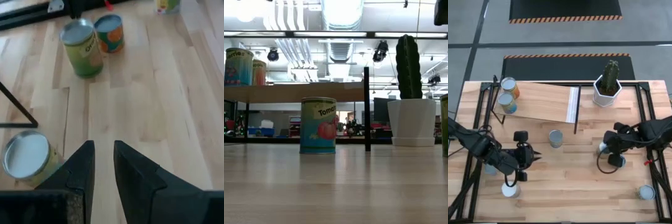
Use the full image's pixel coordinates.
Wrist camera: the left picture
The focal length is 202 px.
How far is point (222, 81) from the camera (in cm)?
35.5
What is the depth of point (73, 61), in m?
0.412
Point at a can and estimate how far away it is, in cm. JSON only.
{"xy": [27, 157], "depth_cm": 26.4}
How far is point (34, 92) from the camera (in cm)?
45.6
